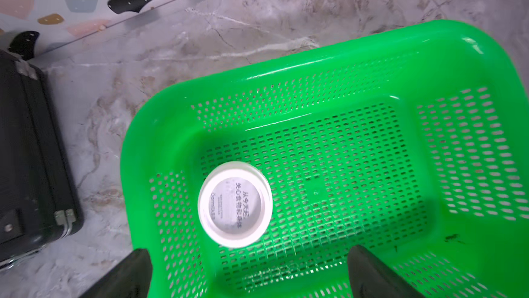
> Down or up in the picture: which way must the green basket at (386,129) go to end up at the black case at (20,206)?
Down
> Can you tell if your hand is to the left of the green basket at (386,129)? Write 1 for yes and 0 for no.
1
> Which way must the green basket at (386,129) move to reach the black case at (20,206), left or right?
Left
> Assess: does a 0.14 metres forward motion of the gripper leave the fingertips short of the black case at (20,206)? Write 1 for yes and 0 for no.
0
